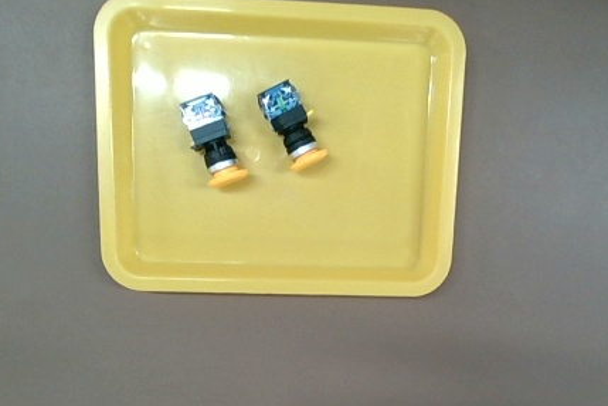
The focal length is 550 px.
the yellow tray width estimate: 341 millimetres
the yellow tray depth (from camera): 555 millimetres
